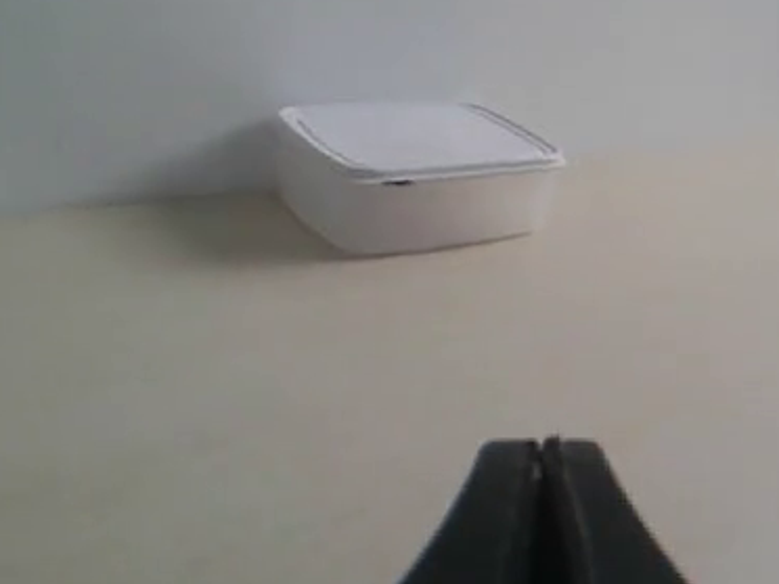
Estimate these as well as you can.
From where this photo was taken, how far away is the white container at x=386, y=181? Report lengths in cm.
66.0 cm, roughly.
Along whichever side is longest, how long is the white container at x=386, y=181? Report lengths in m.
It's about 0.194 m long.
